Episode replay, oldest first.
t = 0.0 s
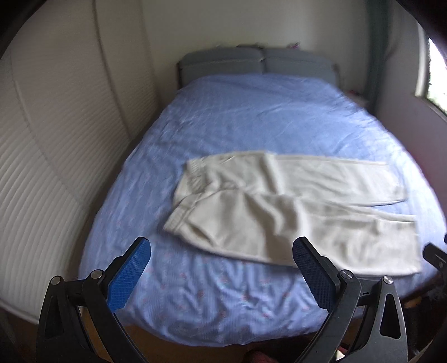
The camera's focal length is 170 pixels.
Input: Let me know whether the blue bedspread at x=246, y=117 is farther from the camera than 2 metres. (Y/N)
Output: N.
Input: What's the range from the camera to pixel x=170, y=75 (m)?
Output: 1.804
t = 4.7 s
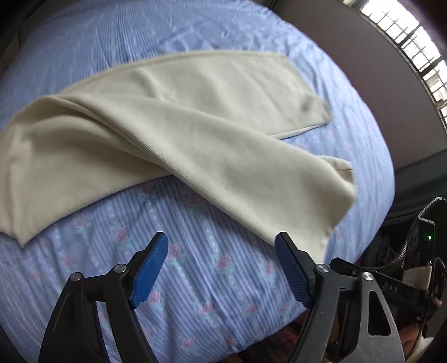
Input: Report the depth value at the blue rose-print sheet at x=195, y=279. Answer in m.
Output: 0.175
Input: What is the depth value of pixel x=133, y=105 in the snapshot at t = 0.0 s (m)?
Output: 1.483
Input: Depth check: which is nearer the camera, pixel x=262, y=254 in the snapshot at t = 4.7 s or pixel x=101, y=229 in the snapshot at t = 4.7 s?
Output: pixel x=101, y=229 in the snapshot at t = 4.7 s
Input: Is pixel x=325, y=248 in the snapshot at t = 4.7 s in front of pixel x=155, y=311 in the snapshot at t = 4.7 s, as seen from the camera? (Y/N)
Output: N.
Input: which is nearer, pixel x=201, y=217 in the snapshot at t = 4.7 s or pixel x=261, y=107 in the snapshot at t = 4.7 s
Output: pixel x=201, y=217 in the snapshot at t = 4.7 s
